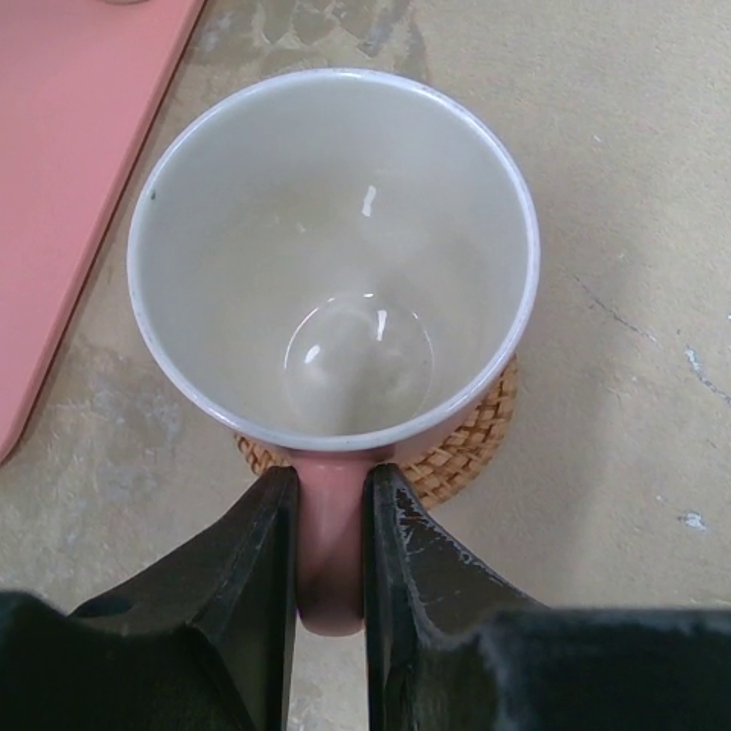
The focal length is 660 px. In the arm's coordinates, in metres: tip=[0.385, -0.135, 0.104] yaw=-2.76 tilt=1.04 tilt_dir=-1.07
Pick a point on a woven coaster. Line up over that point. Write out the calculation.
Woven coaster: pixel (443, 471)
Going straight down, the gripper lands at: (336, 482)
Gap right in the picture ≈ 0.017 m
Gap up in the picture ≈ 0.006 m
Picture right, in the arm's axes = (cos(yaw), sin(yaw)) = (cos(-2.76), sin(-2.76)) = (-0.928, -0.372)
Picture up, in the arm's axes = (-sin(yaw), cos(yaw)) = (0.372, -0.928)
Move = gap right × picture right + gap up × picture up = 0.017 × (-0.928, -0.372) + 0.006 × (0.372, -0.928) = (-0.014, -0.012) m
Target = tip + move = (0.385, -0.135) + (-0.014, -0.012) = (0.371, -0.147) m
Distance to move = √((-0.014)² + (-0.012)²) = 0.018 m
Already lined up (within 0.02 m)? 0.018 < 0.02, so yes
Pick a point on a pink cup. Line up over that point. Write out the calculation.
Pink cup: pixel (335, 235)
Going straight down, the gripper lands at: (336, 482)
Gap right in the picture ≈ -0.003 m
Gap up in the picture ≈ 0.064 m
Picture right, in the arm's axes = (cos(yaw), sin(yaw)) = (cos(-2.76), sin(-2.76)) = (-0.928, -0.372)
Picture up, in the arm's axes = (-sin(yaw), cos(yaw)) = (0.372, -0.928)
Move = gap right × picture right + gap up × picture up = -0.003 × (-0.928, -0.372) + 0.064 × (0.372, -0.928) = (0.027, -0.058) m
Target = tip + move = (0.385, -0.135) + (0.027, -0.058) = (0.412, -0.193) m
Distance to move = √(0.027² + (-0.058)²) = 0.064 m
Already lined up (within 0.02 m)? 0.064 ≥ 0.02, so no
